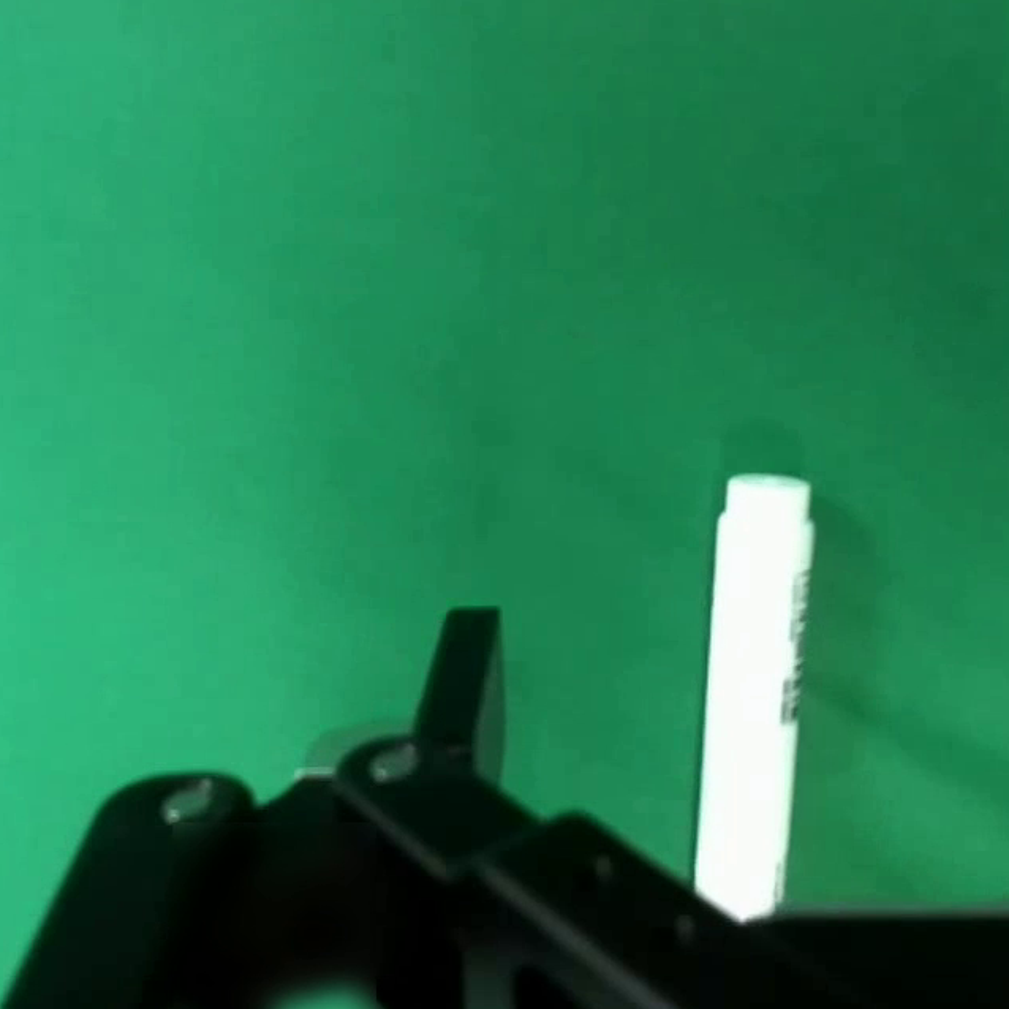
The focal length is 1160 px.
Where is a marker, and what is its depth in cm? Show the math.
Pixel: (755, 699)
Endpoints: (706, 692), (796, 700)
Apparent size = √((796 - 706)² + (700 - 692)²) = 90 px
True size ≈ 1.5 cm
Distance from the camera = focal length × true size / apparent size = 1160 × 1.5 / 90 = 19.3 cm
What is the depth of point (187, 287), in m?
0.186
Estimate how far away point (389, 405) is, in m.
0.189
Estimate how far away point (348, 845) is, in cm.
11.1
